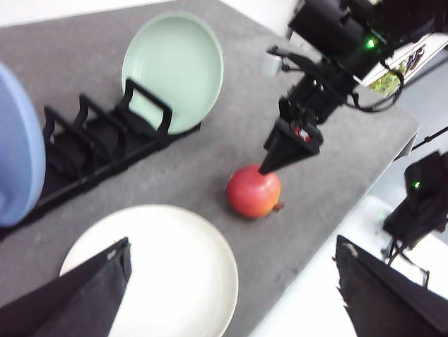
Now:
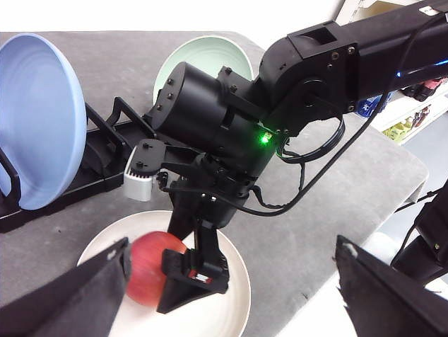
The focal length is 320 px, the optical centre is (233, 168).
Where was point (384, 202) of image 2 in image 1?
[373, 164]
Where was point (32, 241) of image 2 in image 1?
[15, 255]
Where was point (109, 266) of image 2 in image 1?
on the gripper
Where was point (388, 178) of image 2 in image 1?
[377, 137]
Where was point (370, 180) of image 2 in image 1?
[358, 141]
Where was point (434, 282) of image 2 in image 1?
[426, 239]
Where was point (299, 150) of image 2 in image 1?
hidden
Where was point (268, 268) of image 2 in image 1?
[256, 249]
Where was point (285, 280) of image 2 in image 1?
[274, 258]
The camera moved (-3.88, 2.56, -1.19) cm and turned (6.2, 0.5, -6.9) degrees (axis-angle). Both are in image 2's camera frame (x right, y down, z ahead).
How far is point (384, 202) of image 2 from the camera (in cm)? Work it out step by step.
Match in image 1: (373, 164)
Lens distortion: small
With the camera's turn undone = (373, 164) rotated by (-6.2, -0.5, 6.9) degrees = (368, 215)
Shift in x = 368 - 384 = -16 px
Pixels from centre = 368 - 233 = 135 px
Depth = (focal length * move right - pixels from centre * move ahead) / shift = (320 * (-3.88) - 135 * (-1.19)) / (-16) = (-1241.6 - (-160.65)) / (-16) = -1080.95 / (-16) = 67.6 cm
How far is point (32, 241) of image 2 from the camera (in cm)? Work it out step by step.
Match in image 1: (15, 255)
Lens distortion: small
With the camera's turn undone = (15, 255) rotated by (-6.2, -0.5, 6.9) degrees = (-8, 266)
Shift in x = -8 - 32 = -40 px
Pixels from centre = -8 - 233 = -241 px
Depth = (focal length * move right - pixels from centre * move ahead) / shift = (320 * (-3.88) - (-241) * (-1.19)) / (-40) = (-1241.6 - 286.79) / (-40) = -1528.39 / (-40) = 38.2 cm
